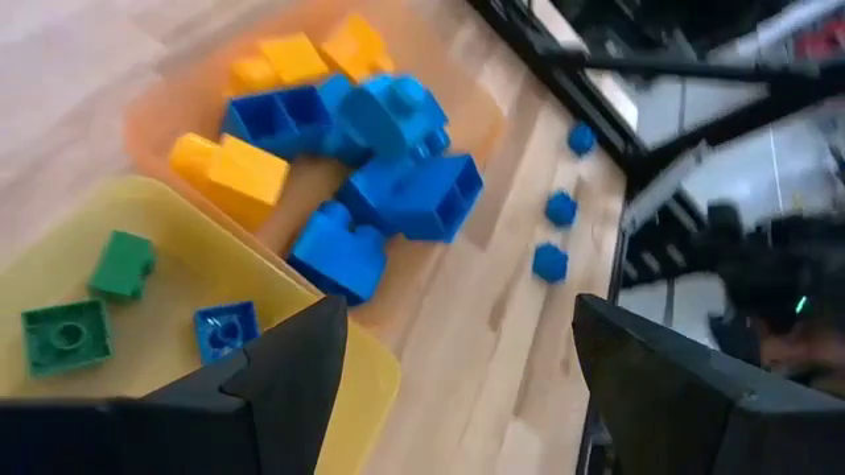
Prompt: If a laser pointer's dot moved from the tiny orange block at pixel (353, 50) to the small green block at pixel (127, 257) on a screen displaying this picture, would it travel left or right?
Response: left

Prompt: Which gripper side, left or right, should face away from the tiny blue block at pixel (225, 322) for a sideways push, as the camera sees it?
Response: right

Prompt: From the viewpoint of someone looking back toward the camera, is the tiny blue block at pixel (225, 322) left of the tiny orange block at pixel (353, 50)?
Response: no

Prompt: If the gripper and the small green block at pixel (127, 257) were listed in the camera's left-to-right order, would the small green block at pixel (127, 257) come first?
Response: yes

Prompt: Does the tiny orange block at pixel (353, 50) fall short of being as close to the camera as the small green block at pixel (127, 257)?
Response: yes

